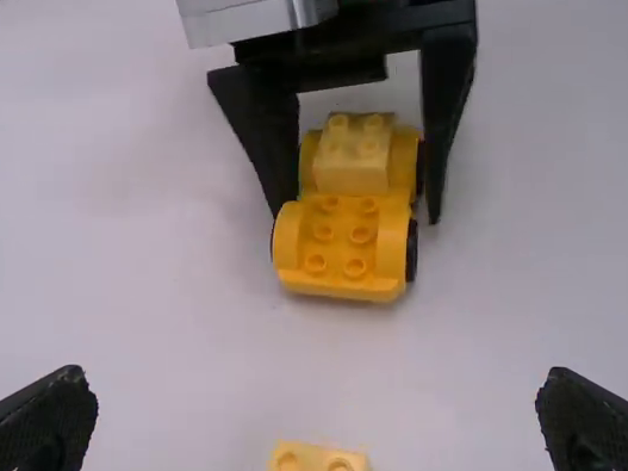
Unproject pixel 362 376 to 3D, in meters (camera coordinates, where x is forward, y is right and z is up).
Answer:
(0.186, 0.019, -0.056)

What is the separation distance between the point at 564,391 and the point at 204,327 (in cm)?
15.7

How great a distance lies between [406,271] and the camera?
0.604 ft

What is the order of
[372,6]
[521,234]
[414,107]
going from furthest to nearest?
1. [414,107]
2. [521,234]
3. [372,6]

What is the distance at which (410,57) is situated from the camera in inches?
11.91

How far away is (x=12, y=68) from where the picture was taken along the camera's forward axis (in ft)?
1.29

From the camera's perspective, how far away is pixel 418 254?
8.42 inches

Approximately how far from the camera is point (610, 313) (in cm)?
18.3

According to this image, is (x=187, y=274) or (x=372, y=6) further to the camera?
(x=187, y=274)

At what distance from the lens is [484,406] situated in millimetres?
171

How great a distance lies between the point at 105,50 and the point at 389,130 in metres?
0.30

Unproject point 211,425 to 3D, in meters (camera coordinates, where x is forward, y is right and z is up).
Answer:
(0.184, -0.040, -0.075)

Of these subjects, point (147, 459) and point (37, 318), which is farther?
point (37, 318)

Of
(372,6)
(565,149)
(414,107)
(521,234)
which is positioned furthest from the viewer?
(414,107)

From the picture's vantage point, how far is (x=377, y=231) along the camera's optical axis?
0.18 m

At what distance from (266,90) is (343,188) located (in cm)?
5.3

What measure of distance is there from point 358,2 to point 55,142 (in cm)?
24.2

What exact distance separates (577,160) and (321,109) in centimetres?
14.5

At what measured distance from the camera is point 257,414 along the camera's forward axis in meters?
0.18

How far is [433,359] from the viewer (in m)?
0.18

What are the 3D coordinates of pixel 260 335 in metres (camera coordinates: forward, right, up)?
(0.203, -0.023, -0.043)

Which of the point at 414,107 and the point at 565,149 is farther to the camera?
the point at 414,107

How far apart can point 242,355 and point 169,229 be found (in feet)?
0.29
